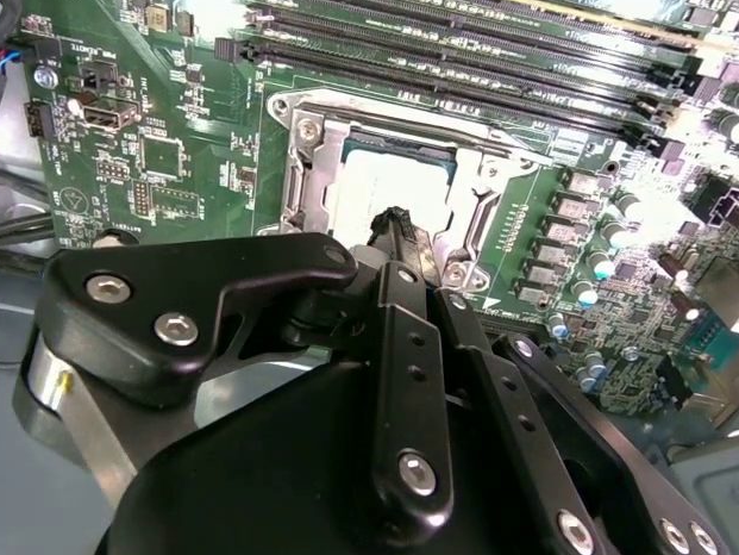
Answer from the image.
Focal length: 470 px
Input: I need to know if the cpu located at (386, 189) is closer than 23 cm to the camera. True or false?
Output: True
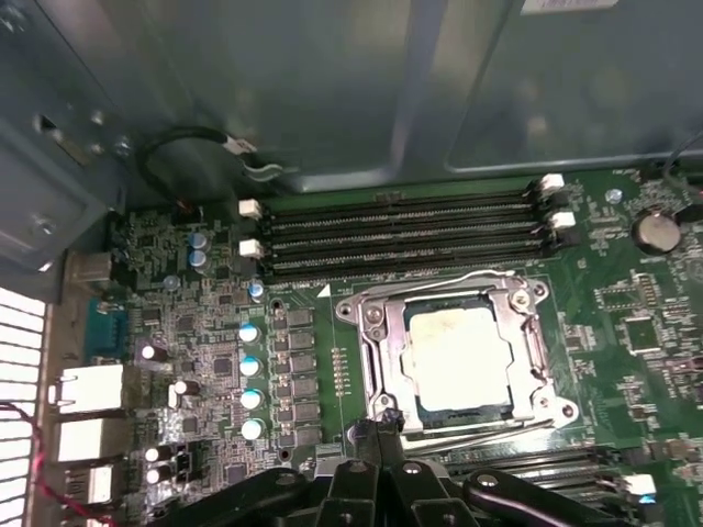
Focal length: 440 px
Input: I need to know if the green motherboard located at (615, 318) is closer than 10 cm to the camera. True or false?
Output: False
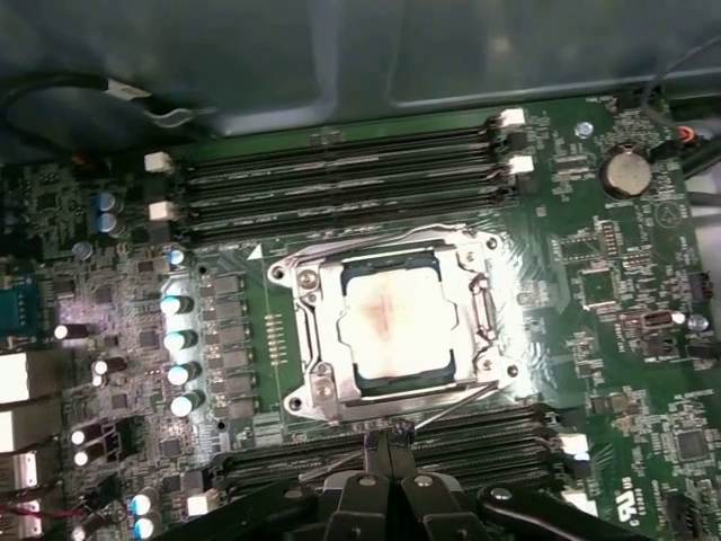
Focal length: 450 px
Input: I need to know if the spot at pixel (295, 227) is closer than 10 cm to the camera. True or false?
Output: False
